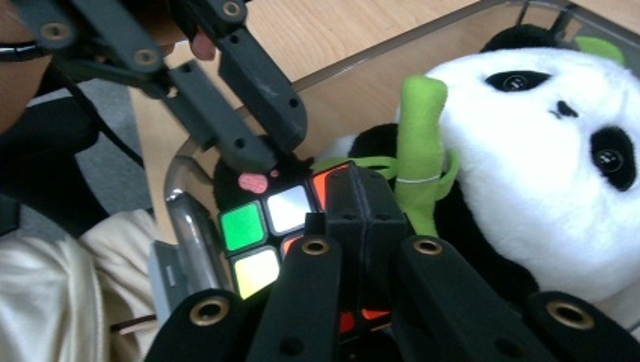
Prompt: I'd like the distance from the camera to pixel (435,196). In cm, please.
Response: 12.5 cm

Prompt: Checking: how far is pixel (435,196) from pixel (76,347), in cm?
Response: 28.5 cm

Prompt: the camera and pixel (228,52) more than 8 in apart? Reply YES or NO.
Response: NO

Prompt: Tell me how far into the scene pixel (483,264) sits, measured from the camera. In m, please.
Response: 0.138 m

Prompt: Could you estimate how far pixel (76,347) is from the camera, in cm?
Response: 24.7 cm

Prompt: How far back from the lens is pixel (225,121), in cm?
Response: 8.7 cm

